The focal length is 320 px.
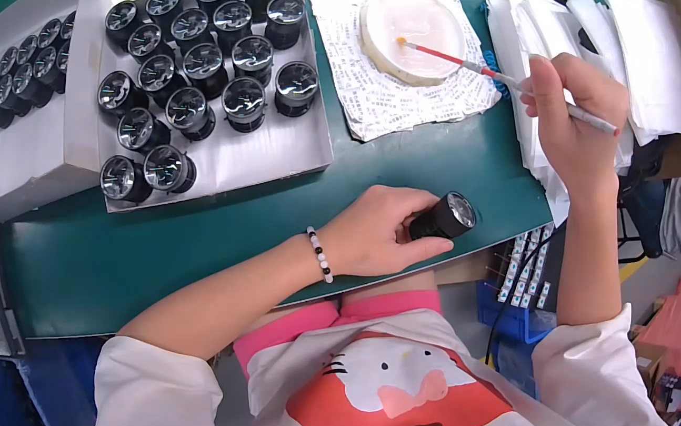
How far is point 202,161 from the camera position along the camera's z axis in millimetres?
271

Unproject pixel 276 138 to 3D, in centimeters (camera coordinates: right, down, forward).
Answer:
(-5.9, -6.7, 28.7)

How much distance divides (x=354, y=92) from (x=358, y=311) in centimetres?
34.7

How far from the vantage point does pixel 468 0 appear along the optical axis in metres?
0.342

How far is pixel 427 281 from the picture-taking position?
534 millimetres

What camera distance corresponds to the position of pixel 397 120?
0.311 meters

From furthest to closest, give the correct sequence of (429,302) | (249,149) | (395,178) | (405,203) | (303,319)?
(429,302) → (303,319) → (395,178) → (249,149) → (405,203)

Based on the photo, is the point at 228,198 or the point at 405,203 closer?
the point at 405,203

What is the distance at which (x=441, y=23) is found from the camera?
0.314 m

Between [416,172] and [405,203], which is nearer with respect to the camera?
[405,203]

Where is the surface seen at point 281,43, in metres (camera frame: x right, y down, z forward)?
(-0.060, -0.158, 0.273)

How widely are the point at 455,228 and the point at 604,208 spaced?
0.122 m

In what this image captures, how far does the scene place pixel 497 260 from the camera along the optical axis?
2.940 ft

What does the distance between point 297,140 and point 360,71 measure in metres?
0.099

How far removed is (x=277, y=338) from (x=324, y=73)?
34.9 centimetres

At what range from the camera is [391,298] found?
20.72 inches

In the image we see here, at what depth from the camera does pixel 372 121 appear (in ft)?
1.004

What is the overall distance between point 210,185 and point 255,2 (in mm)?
181

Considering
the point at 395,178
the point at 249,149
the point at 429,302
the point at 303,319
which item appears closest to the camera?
the point at 249,149

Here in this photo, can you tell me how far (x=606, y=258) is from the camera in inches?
7.54

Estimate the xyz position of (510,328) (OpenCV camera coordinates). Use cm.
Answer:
(60.7, 43.3, 101.0)

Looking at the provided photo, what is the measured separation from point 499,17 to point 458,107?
15.3 centimetres

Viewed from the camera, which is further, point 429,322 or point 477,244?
point 429,322
